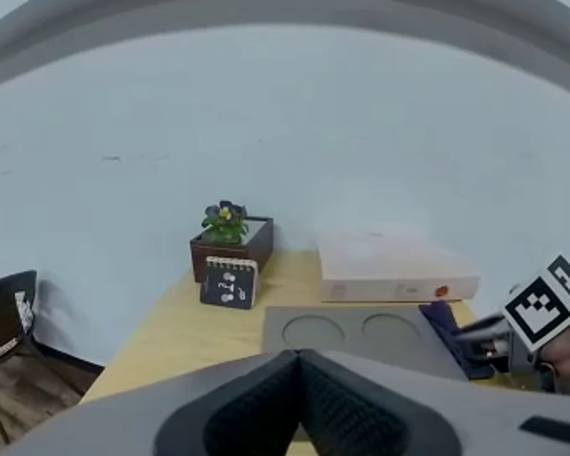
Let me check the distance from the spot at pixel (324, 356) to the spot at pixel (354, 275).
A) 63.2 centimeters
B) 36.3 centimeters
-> B
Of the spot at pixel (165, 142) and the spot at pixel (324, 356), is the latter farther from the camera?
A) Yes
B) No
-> B
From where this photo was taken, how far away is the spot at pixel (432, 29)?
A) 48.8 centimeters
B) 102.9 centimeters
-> A
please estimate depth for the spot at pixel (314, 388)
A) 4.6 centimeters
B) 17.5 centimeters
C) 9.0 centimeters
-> C
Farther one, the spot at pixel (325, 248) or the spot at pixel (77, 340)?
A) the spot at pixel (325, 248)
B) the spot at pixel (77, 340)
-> B
